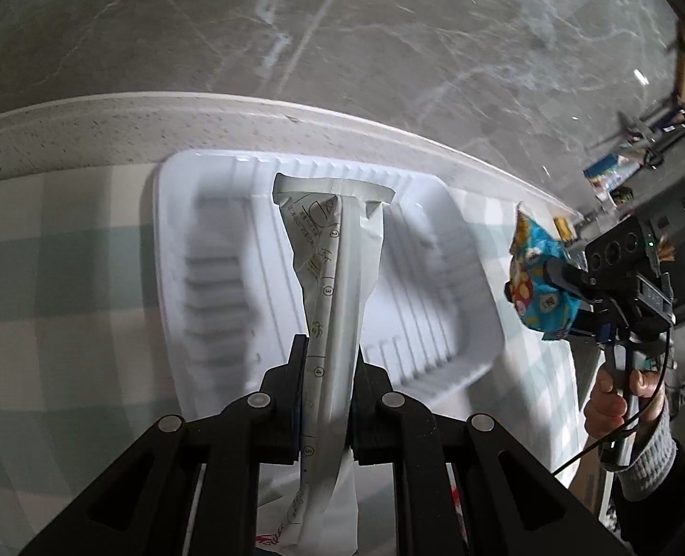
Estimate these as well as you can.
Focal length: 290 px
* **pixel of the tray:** [429, 326]
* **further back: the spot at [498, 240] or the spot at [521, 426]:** the spot at [498, 240]
